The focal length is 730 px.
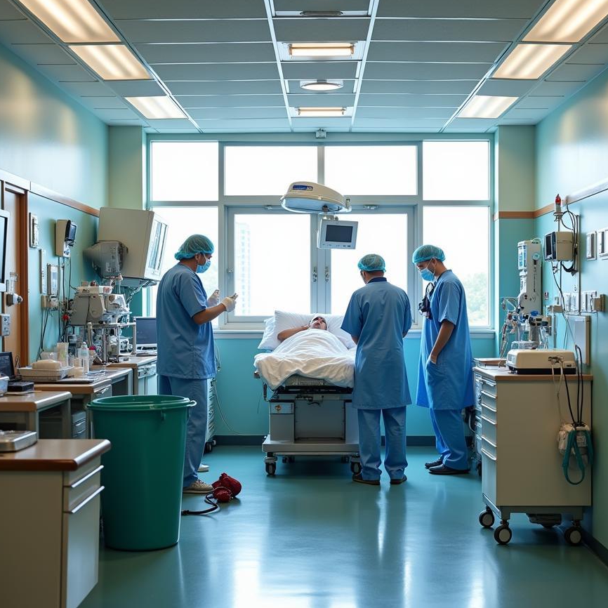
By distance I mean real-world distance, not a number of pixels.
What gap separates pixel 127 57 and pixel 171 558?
321 centimetres

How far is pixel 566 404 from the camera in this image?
4.20 meters

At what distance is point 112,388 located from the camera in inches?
205

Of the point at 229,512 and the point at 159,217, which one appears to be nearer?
the point at 229,512

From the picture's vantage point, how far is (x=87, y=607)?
3.19m

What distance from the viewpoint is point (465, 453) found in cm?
590

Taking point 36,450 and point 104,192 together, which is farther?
point 104,192

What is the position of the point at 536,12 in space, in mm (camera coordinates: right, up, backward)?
(1279, 1608, -4051)

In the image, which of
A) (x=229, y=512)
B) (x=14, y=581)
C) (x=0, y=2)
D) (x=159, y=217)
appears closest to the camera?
(x=14, y=581)

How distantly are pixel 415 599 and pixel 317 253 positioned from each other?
14.6 ft

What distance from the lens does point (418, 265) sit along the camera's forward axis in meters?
6.16

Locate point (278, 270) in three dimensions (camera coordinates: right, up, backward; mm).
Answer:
(-255, 332, -7334)

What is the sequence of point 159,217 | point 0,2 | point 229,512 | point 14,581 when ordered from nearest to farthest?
point 14,581
point 0,2
point 229,512
point 159,217

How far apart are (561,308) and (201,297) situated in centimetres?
240

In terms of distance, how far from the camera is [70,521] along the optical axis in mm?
2713

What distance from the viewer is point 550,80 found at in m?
5.19

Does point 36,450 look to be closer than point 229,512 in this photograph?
Yes

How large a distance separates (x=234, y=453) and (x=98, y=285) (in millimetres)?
2033

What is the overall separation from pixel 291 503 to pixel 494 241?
11.2 ft

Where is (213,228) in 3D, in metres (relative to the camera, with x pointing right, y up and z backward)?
(-0.89, 0.75, -7.31)

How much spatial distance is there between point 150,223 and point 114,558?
3.12m

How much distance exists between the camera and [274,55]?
4.86 meters

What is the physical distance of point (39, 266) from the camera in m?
5.12
